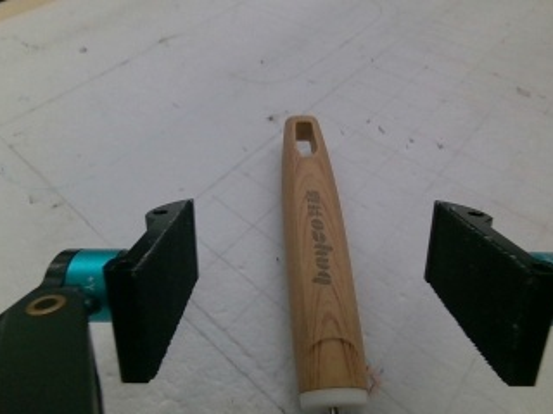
[INFO] dist pixel (x=177, y=195) to the wooden handle at (x=320, y=259): 8 cm
[INFO] pixel (x=503, y=287) to pixel (x=355, y=114) dist: 15 cm
[INFO] camera-to-wooden handle at (x=320, y=259) distance: 13 cm
